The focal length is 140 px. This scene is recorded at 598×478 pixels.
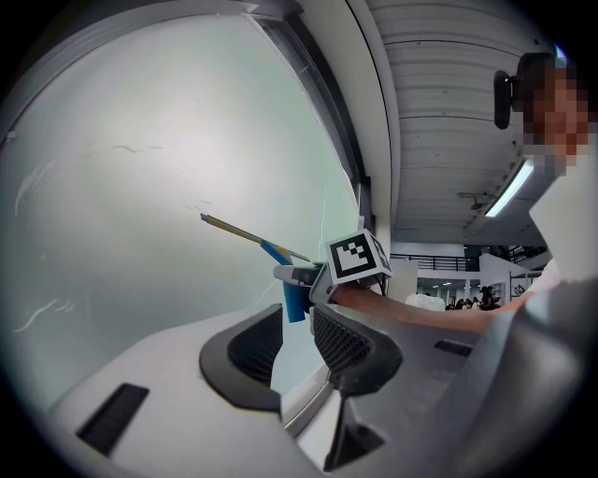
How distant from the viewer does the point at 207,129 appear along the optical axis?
18.6 cm

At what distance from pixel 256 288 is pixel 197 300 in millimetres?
128

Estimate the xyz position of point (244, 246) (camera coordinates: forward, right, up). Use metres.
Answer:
(0.270, -0.104, -0.019)

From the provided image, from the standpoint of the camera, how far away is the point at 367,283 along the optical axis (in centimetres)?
21.9

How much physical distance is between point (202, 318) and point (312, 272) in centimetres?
20.3

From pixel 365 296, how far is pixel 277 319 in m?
0.152

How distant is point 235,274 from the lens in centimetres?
25.4

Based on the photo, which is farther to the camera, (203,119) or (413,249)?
(413,249)

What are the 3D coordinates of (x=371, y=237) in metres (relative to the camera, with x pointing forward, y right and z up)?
(0.184, 0.104, 0.000)

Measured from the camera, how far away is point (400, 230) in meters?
3.062

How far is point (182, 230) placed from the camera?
6.85 inches

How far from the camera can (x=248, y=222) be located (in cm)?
27.7

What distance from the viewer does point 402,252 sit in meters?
3.521

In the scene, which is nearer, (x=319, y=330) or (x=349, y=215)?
(x=319, y=330)

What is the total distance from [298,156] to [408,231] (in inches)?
146.17

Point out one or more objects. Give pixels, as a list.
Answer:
- squeegee [279, 251]

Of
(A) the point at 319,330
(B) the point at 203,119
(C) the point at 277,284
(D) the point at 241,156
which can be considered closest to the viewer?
(A) the point at 319,330

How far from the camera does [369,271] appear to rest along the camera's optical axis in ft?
0.536
